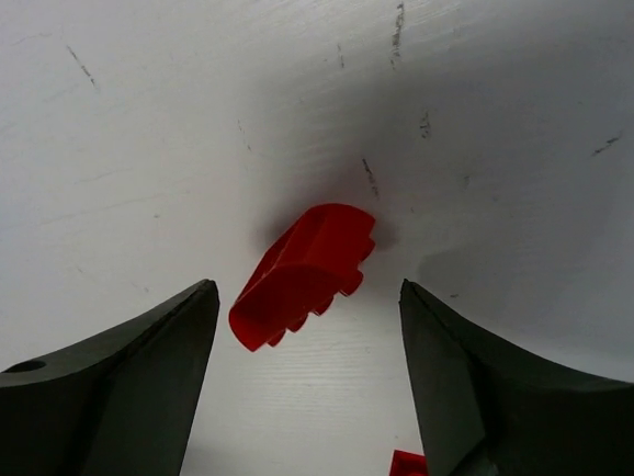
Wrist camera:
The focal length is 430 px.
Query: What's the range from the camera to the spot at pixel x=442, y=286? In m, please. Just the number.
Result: 0.157
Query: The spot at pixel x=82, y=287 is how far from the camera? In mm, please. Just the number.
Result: 244
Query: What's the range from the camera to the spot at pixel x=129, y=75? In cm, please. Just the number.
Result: 14.3
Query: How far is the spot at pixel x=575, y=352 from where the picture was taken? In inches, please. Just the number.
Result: 6.1
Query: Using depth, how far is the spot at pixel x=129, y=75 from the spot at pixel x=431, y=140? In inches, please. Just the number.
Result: 3.9
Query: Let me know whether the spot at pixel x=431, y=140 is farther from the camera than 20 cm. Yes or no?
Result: No.
